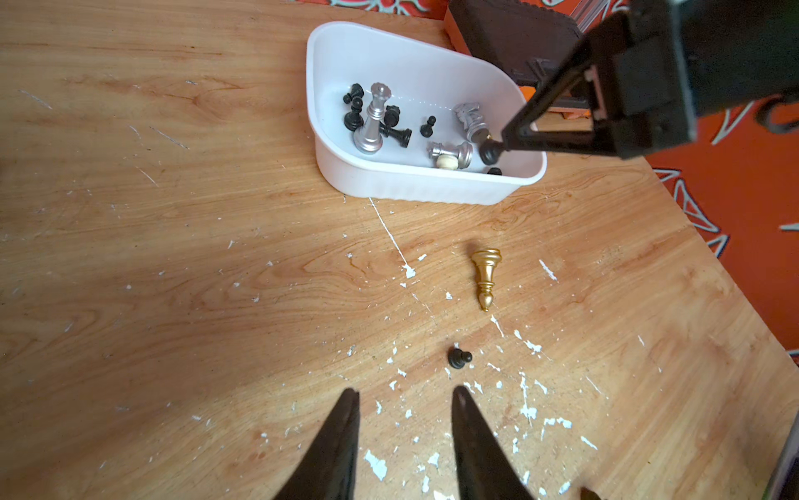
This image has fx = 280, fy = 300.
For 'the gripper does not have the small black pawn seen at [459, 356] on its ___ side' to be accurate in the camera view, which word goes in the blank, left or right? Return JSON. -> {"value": "left"}
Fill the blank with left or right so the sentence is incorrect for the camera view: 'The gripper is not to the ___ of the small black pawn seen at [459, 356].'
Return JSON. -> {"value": "left"}
